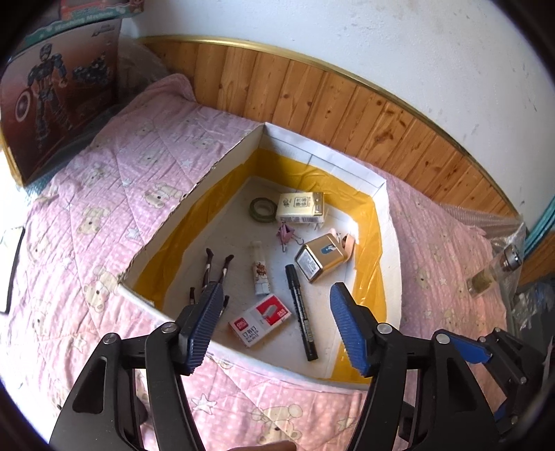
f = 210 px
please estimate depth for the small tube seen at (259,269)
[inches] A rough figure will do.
Roughly 11 in

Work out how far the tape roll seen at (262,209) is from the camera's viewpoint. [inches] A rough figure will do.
Roughly 14 in

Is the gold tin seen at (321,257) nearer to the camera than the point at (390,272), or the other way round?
The point at (390,272)

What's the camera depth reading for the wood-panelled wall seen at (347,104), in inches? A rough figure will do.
Roughly 19 in

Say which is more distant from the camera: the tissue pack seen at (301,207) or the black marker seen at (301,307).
The tissue pack

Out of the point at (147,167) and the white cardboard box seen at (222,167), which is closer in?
The white cardboard box seen at (222,167)

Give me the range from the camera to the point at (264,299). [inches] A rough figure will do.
Roughly 10 in

